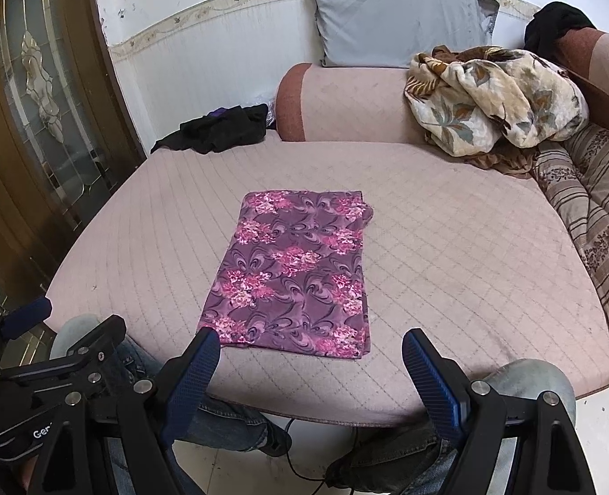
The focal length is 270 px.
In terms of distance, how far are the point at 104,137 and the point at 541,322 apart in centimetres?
156.8

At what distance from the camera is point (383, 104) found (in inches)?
27.24

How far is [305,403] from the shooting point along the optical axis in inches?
11.87

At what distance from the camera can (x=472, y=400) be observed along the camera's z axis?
0.06 metres

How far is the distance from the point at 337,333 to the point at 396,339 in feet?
0.26

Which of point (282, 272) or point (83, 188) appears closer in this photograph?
point (282, 272)

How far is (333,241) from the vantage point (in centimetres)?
42.2

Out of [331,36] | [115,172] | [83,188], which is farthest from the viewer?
[115,172]

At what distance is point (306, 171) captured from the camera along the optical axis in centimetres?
64.9

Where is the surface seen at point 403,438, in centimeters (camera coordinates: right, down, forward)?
(14.6, 28.6, 31.1)

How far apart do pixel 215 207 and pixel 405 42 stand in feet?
2.56

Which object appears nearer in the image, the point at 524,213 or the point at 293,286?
the point at 293,286

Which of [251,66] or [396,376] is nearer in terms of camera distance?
[396,376]

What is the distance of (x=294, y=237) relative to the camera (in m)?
0.43

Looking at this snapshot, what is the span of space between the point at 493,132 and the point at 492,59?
25.0 centimetres

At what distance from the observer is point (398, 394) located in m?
0.28

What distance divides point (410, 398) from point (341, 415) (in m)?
0.09

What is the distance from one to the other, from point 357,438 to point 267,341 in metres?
0.46

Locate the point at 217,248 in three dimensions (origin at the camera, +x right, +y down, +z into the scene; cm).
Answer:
(-16.0, 0.1, 48.1)

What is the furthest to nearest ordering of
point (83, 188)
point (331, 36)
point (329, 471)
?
point (83, 188) > point (331, 36) > point (329, 471)

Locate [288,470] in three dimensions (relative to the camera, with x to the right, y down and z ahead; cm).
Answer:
(-4.4, 55.6, 50.7)

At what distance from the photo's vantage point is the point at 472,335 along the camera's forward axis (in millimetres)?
301

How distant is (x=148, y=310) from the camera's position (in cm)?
39.6
